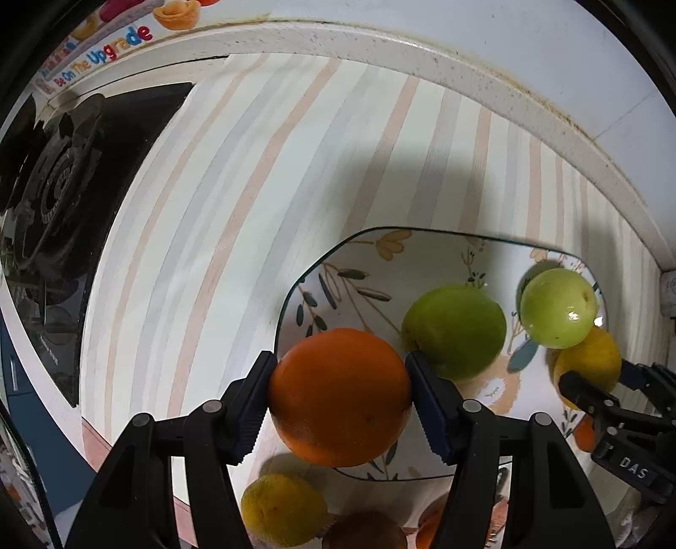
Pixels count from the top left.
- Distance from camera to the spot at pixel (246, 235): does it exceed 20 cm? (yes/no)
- no
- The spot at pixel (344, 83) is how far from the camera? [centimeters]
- 19 cm
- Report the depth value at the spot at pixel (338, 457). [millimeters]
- 82 mm
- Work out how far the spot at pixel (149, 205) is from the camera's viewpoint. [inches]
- 7 in
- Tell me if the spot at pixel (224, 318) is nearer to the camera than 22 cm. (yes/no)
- yes
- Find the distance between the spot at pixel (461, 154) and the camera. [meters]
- 0.18 m
